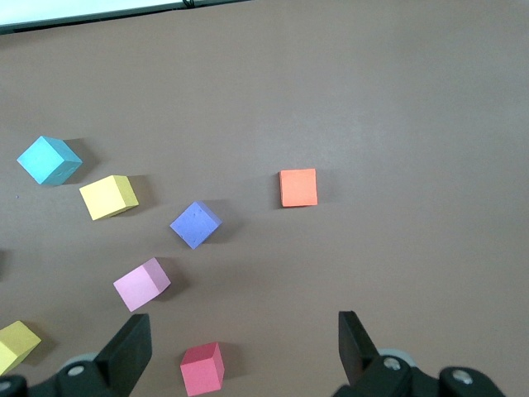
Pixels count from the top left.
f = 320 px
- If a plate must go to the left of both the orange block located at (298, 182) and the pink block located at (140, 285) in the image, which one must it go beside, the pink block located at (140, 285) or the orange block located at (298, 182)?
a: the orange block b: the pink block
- b: the pink block
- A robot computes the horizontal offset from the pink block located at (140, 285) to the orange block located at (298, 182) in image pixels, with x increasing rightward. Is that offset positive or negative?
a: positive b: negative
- a: positive
